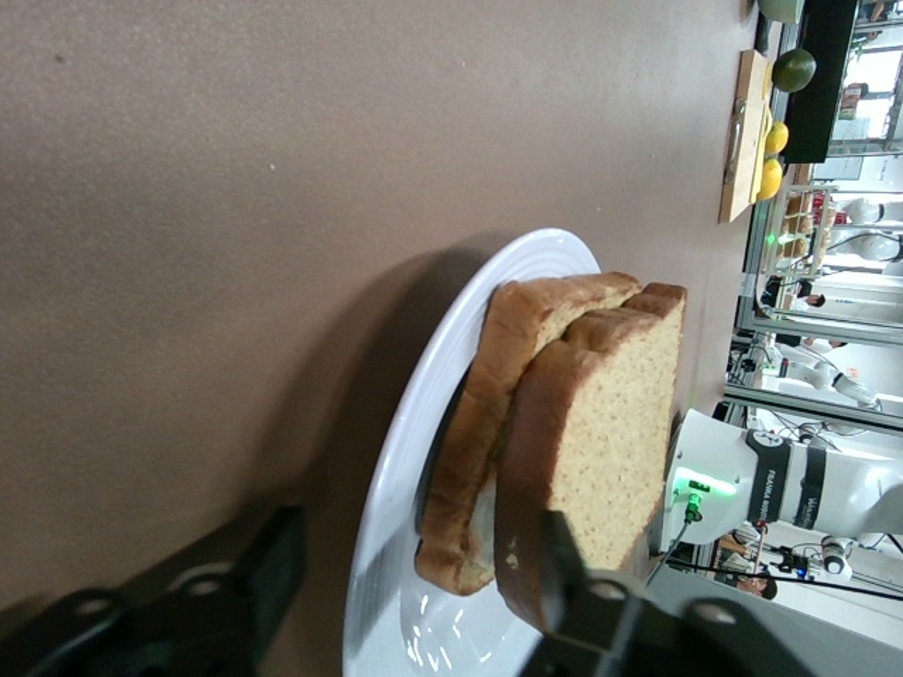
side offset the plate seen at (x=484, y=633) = 2.3 centimeters right
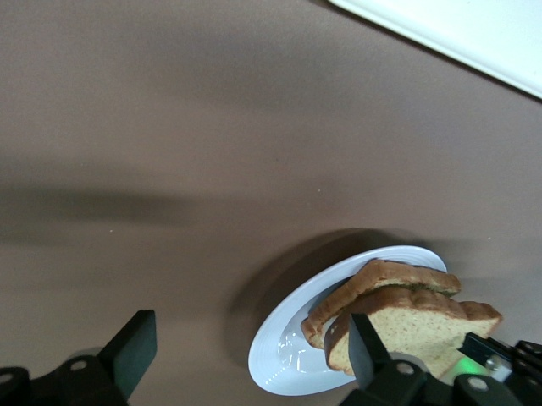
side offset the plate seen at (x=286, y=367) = 2.4 centimeters right
